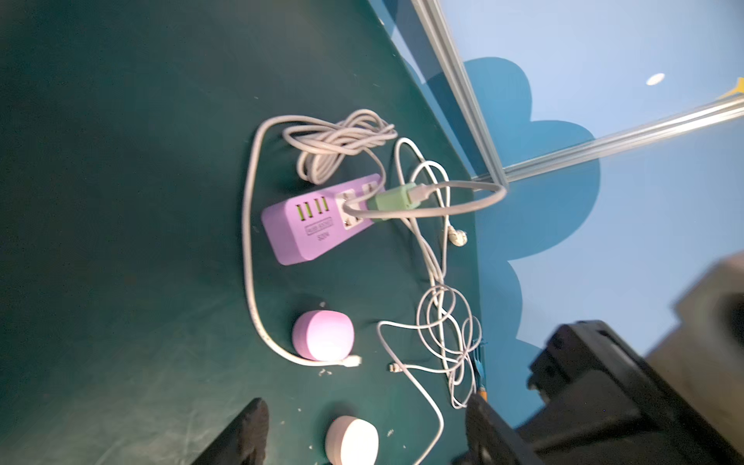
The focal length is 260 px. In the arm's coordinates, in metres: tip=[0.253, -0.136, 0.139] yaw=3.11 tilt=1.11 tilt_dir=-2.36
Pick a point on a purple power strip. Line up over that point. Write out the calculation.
Purple power strip: pixel (308, 225)
Where the gripper would land: (207, 367)
Offset right in the image ≈ 0.049 m
Offset up in the image ≈ 0.096 m
Image right, in the arm's axes = (cos(yaw), sin(yaw)) = (cos(3.11), sin(3.11)) = (-1.000, 0.032)
Image up, in the arm's axes = (-sin(yaw), cos(yaw)) = (-0.032, -1.000)
Move = offset right × image right + offset up × image up = 0.049 × (-1.000, 0.032) + 0.096 × (-0.032, -1.000) = (-0.052, -0.094) m
Target = tip + move = (0.253, -0.136) + (-0.052, -0.094) = (0.201, -0.230) m
Length of the move = √((-0.052)² + (-0.094)²) = 0.107 m
Already lined up (within 0.02 m)? 0.107 ≥ 0.02, so no
